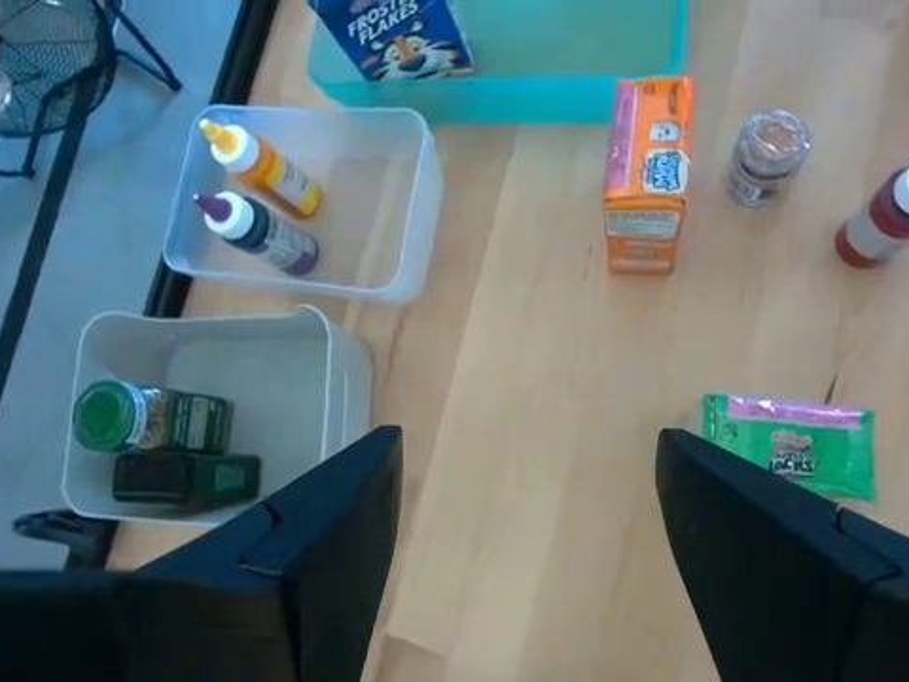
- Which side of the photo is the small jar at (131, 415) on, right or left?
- Left
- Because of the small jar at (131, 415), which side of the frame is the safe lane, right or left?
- Right
